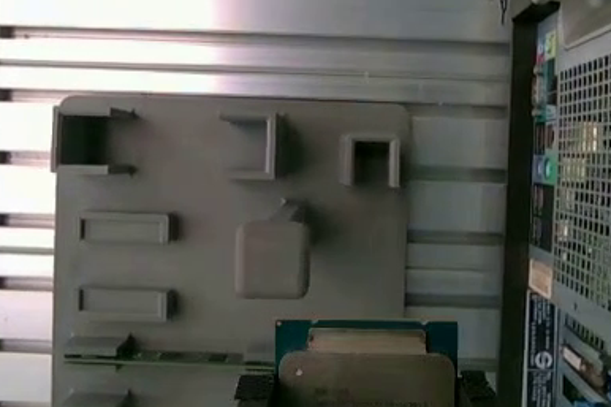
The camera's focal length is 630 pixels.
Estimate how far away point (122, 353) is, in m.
0.373
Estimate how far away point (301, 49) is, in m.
0.395
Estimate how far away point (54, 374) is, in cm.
39.0
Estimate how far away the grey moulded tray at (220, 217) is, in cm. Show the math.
Physical span ≈ 21.6 cm
Edges: (56, 262), (404, 262)
Span in the image = 404 - 56 = 348 px
Distance = focal length × physical span / span in the image = 630 × 21.6 / 348 = 39.1 cm
